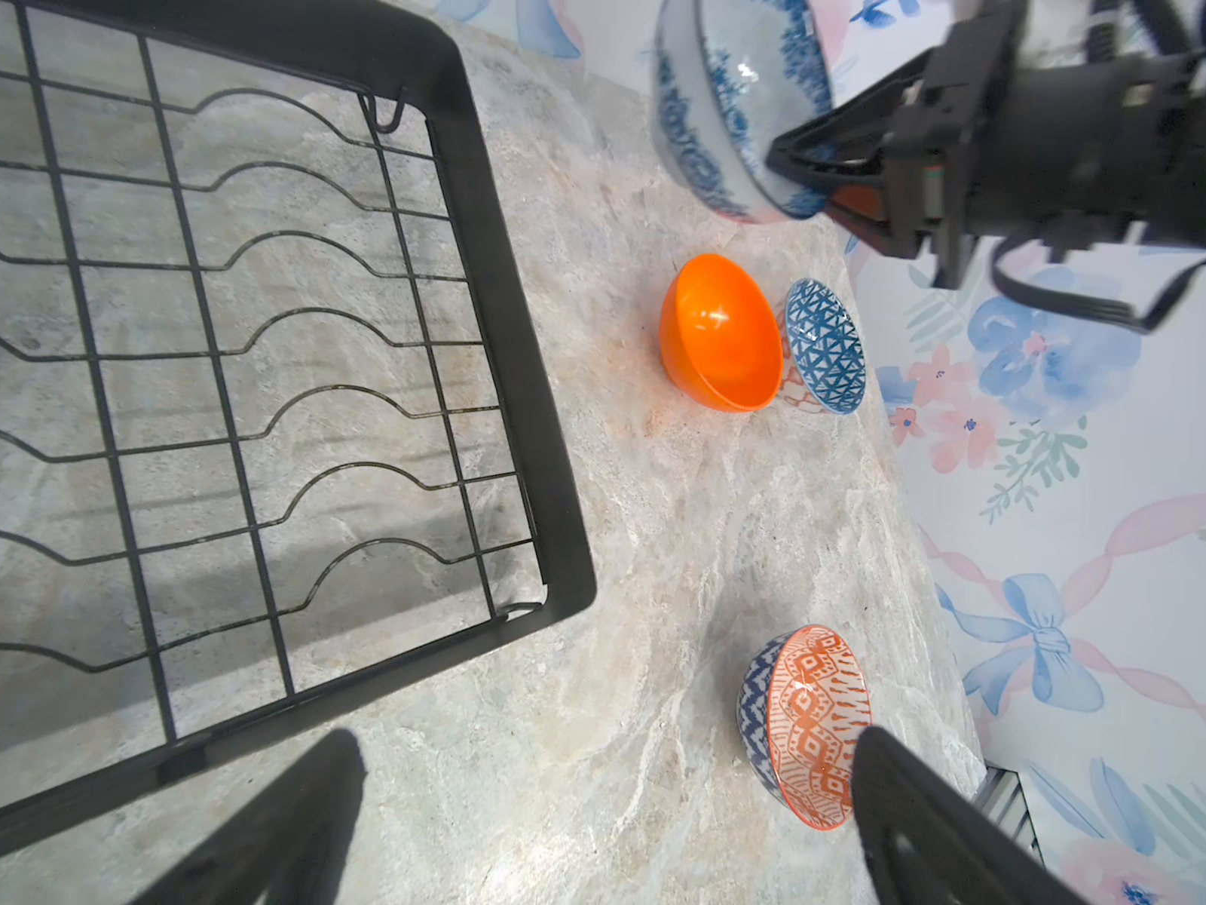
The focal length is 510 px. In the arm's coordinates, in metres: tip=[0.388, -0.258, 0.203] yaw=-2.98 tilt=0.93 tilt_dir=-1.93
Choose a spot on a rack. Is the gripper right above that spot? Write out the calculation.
Rack: at (240, 504)
Where the gripper would land: (384, 684)
Gap right in the image ~ -0.070 m
Gap up in the image ~ 0.073 m
Image right, in the arm's axes = (cos(yaw), sin(yaw)) = (cos(-2.98), sin(-2.98)) = (-0.987, -0.161)
Image up, in the arm's axes = (-sin(yaw), cos(yaw)) = (0.161, -0.987)
Move = gap right * image right + gap up * image up = -0.070 * (-0.987, -0.161) + 0.073 * (0.161, -0.987) = (0.081, -0.061) m
Target = tip + move = (0.388, -0.258) + (0.081, -0.061) = (0.469, -0.319) m
Length of the move = sqrt(0.081**2 + (-0.061)**2) = 0.101 m
Lined up (within 0.02 m)? 0.101 >= 0.02, so no
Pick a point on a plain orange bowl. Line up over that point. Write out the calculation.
Plain orange bowl: at (722, 353)
Where the gripper would land: (384, 684)
Gap right in the image ~ 0.219 m
Gap up in the image ~ 0.220 m
Image right, in the arm's axes = (cos(yaw), sin(yaw)) = (cos(-2.98), sin(-2.98)) = (-0.987, -0.161)
Image up, in the arm's axes = (-sin(yaw), cos(yaw)) = (0.161, -0.987)
Move = gap right * image right + gap up * image up = 0.219 * (-0.987, -0.161) + 0.220 * (0.161, -0.987) = (-0.181, -0.252) m
Target = tip + move = (0.388, -0.258) + (-0.181, -0.252) = (0.207, -0.510) m
Length of the move = sqrt((-0.181)**2 + (-0.252)**2) = 0.310 m
Lined up to begin with (within 0.02 m)? 0.310 >= 0.02, so no
